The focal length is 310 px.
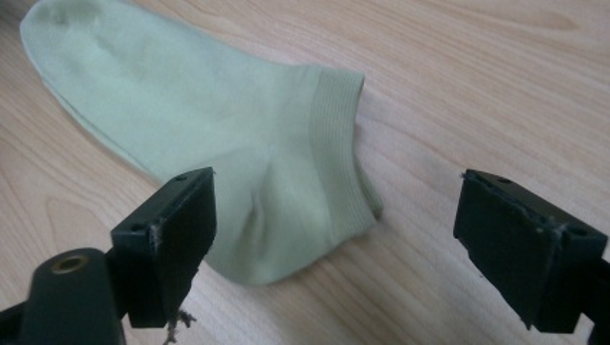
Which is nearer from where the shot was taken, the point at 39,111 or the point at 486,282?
the point at 486,282

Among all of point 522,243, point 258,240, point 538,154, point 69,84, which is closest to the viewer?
point 522,243

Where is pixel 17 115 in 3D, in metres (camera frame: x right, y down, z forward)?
(-0.155, -0.031, 0.168)

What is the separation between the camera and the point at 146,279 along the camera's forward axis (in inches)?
2.51

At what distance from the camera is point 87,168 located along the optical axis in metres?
0.152

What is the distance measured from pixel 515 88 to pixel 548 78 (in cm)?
1.6

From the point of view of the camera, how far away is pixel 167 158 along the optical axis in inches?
5.27

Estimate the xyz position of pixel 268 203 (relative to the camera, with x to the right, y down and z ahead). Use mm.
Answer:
(-13, 12, 117)

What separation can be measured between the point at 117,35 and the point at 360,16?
0.419ft

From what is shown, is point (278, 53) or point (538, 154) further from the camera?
point (278, 53)

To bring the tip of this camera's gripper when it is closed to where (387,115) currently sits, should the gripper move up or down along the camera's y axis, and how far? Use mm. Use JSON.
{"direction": "up", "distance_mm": 33}

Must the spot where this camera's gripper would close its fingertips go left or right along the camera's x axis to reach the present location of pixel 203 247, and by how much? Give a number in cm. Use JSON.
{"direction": "left", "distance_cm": 3.7}

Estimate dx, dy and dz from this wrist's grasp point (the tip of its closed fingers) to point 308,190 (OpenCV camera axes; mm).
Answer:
(-7, 1, 15)

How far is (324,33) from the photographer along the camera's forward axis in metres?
0.167

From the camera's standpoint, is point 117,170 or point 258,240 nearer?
point 258,240

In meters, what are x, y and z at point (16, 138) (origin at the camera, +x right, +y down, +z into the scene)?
(-0.151, -0.018, 0.163)

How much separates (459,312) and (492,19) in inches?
5.66

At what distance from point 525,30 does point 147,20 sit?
19.1cm

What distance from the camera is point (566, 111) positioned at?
0.139 meters

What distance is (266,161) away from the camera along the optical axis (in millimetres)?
120

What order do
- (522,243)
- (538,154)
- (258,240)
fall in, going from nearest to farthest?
1. (522,243)
2. (258,240)
3. (538,154)

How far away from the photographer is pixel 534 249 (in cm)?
6.5

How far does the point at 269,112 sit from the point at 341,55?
0.192 ft

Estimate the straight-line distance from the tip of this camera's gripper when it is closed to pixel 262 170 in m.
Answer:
0.026

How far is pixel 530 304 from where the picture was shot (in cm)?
6.7

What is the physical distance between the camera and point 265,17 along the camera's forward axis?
0.175 meters
